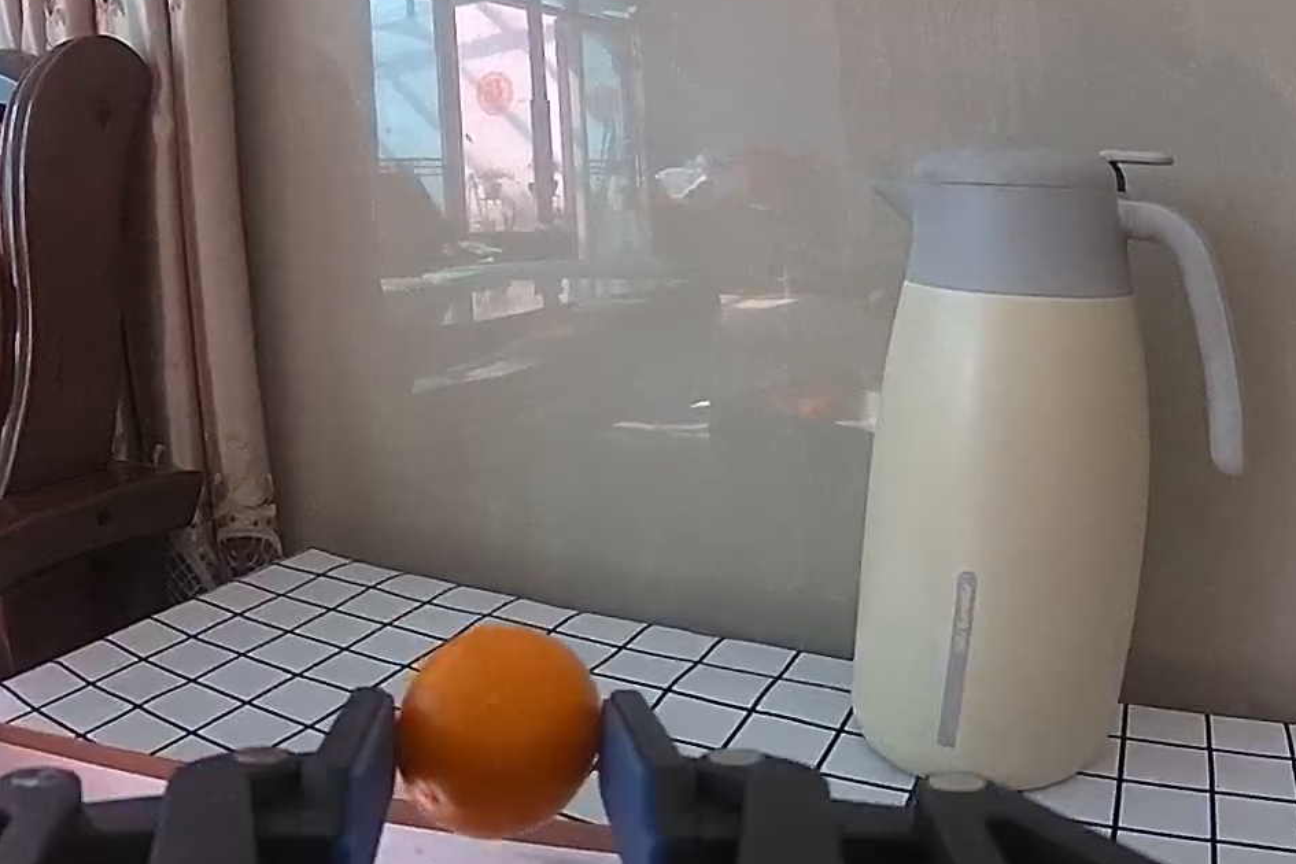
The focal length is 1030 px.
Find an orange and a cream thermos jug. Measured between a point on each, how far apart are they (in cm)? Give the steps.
Orange: pixel (497, 738), depth ≈ 13.2 cm
Cream thermos jug: pixel (1007, 490), depth ≈ 37.1 cm
Gap across the image ≈ 20.2 cm
Depth gap = 37.1 − 13.2 = 23.9 cm
Total distance = √(gap across the image² + depth gap²) = √(20.2² + 23.9²) = 31.3 cm
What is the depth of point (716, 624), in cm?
61.7
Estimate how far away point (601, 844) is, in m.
0.34
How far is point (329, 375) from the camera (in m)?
0.76
